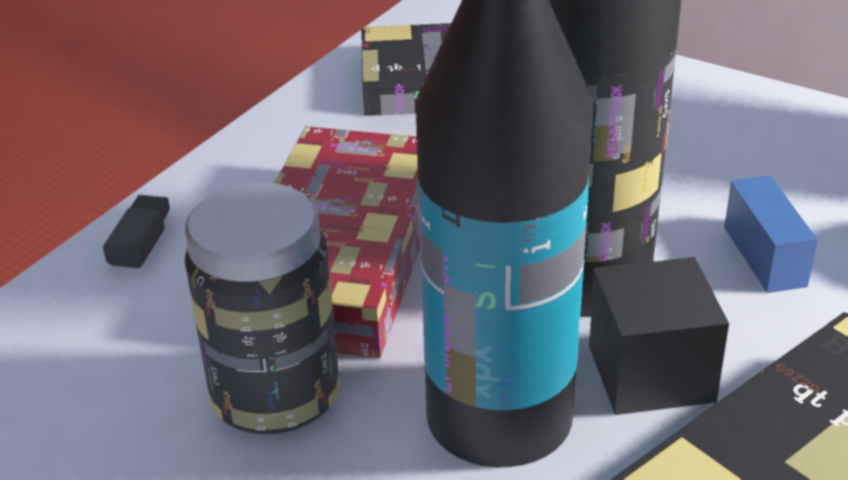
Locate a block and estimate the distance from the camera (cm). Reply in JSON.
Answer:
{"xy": [657, 335], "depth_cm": 61.0}

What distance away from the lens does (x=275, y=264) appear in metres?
0.569

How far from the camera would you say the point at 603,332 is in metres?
0.644

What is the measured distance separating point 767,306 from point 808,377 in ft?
0.329

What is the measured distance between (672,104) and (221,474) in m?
0.440

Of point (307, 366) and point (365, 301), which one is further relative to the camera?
point (365, 301)

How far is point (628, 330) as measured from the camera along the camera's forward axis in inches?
24.00

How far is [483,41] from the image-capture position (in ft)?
1.616

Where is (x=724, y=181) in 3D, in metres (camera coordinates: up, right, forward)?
(0.038, 0.195, 0.805)

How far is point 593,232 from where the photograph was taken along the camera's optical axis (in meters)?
0.665

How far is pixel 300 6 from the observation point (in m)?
2.564

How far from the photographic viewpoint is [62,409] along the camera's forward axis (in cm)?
65.4

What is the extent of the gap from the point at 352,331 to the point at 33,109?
1751 mm

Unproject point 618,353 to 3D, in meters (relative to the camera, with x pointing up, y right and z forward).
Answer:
(-0.056, 0.097, 0.618)

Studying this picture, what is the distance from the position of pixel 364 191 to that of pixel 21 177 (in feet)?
4.881

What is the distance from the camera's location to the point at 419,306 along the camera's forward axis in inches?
28.07

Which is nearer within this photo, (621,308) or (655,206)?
(621,308)

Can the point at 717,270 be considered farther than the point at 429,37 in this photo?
No

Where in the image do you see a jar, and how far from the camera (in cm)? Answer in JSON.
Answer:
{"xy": [263, 307], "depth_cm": 57.8}
